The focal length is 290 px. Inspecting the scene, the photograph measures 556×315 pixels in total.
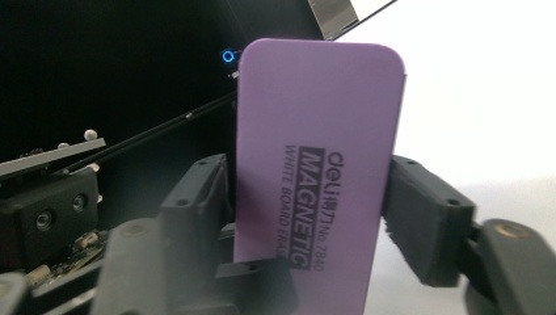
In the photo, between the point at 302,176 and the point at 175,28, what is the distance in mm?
929

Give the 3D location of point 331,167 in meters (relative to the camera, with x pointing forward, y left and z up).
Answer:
(0.082, -0.015, -0.003)

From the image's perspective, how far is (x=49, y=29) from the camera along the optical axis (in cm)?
70.8

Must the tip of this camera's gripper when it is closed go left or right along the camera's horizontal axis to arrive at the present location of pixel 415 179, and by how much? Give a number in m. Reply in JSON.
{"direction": "right", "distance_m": 0.029}

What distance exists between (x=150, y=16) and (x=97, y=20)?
136mm

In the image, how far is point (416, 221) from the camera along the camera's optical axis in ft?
0.250

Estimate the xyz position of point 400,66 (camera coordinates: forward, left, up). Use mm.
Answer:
(81, -35, 26)

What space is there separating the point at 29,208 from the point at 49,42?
2.633ft

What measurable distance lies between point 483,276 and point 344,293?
40 millimetres

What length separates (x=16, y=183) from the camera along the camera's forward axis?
13.4 centimetres

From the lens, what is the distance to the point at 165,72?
2.813ft

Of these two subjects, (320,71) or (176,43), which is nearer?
(320,71)

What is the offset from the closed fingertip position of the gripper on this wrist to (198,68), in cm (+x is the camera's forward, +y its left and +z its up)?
(79.6, 26.0, 28.8)

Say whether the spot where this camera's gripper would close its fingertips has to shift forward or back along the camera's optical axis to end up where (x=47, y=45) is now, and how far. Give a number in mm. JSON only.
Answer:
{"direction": "forward", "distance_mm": 596}

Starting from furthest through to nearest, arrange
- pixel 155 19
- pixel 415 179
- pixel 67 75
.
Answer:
pixel 155 19 > pixel 67 75 > pixel 415 179

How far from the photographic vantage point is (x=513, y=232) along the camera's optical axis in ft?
0.212

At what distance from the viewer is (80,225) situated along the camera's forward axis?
0.157m

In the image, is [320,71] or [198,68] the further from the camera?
[198,68]

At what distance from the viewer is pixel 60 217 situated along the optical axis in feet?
0.474

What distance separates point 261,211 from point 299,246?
1.6 centimetres

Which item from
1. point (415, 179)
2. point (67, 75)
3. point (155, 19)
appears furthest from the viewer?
point (155, 19)

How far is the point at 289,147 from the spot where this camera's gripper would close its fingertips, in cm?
3.2

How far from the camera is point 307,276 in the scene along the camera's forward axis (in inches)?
3.52

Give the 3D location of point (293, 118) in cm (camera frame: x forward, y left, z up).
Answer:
(8.2, -0.4, 1.1)

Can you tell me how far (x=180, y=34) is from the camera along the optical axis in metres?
0.870

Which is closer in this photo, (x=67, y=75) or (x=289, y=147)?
(x=289, y=147)

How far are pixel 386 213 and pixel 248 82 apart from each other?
58mm
